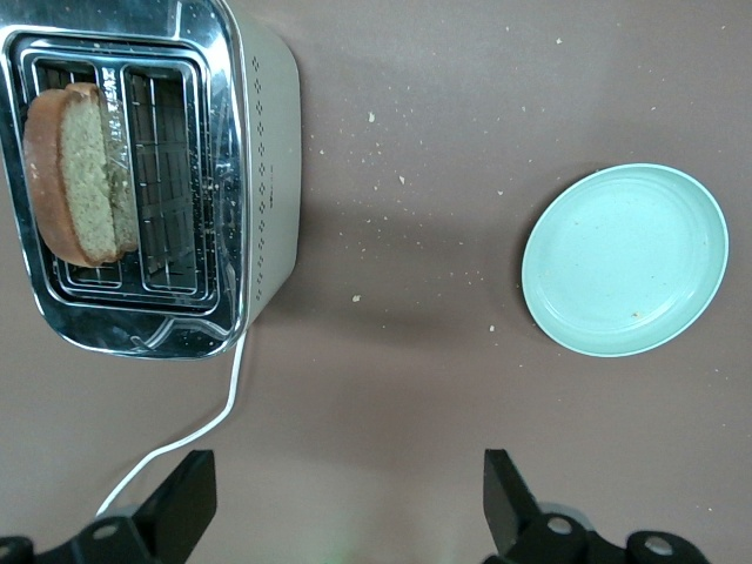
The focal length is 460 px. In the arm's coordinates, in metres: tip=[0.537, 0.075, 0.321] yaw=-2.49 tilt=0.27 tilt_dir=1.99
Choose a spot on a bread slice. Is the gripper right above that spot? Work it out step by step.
Bread slice: at (79, 175)
Spot straight below the gripper: (388, 237)
Offset right in the picture ≈ -0.160 m
Offset up in the picture ≈ 0.090 m
Picture right, in the arm's axes = (cos(yaw), sin(yaw)) = (cos(-2.49), sin(-2.49)) = (-0.795, -0.606)
Picture up, in the arm's axes = (-sin(yaw), cos(yaw)) = (0.606, -0.795)
Move = offset right · picture right + offset up · picture up = -0.160 · (-0.795, -0.606) + 0.090 · (0.606, -0.795) = (0.182, 0.025) m
New position = tip + move = (0.537, 0.075) + (0.182, 0.025) = (0.719, 0.100) m
Length of the move = √(0.182² + 0.025²) = 0.184 m
Lined up (within 0.02 m)? 0.184 ≥ 0.02, so no
